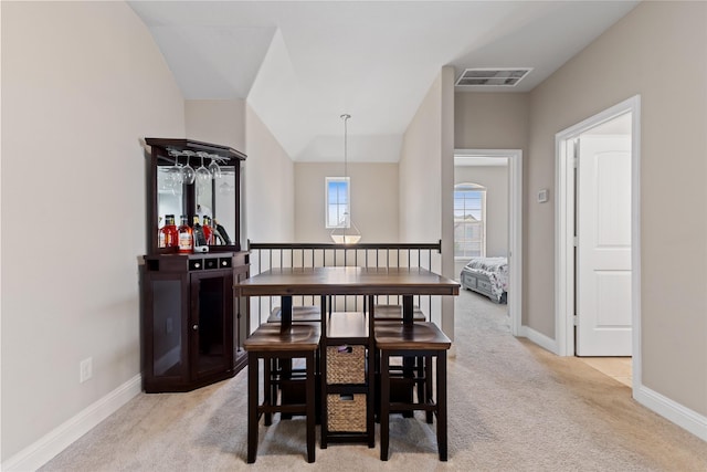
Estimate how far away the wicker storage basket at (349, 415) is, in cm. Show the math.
Opposite edges: (326, 413), (366, 413)
Actual span ≈ 22.2 cm
Span in pixels = 366 - 326 = 40 px
Focal length ≈ 340 px
Distance from the camera = focal length * actual span / span in pixels = 340 * 22.2 / 40 = 188.7 cm
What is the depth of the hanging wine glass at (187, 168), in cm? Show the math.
Opposite edges: (184, 151), (190, 184)
Actual span ≈ 27.9 cm
Span in pixels = sqrt((190 - 184)^2 + (184 - 151)^2) = 34 px
Distance from the camera = focal length * actual span / span in pixels = 340 * 27.9 / 34 = 279.0 cm
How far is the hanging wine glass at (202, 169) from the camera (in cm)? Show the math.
Opposite edges: (199, 154), (208, 181)
Actual span ≈ 25.2 cm
Span in pixels = sqrt((208 - 199)^2 + (181 - 154)^2) = 28 px
Distance from the camera = focal length * actual span / span in pixels = 340 * 25.2 / 28 = 306.0 cm
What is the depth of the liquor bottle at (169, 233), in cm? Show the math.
Opposite edges: (168, 214), (168, 248)
Actual span ≈ 27.7 cm
Span in pixels = 248 - 214 = 34 px
Distance from the camera = focal length * actual span / span in pixels = 340 * 27.7 / 34 = 277.0 cm
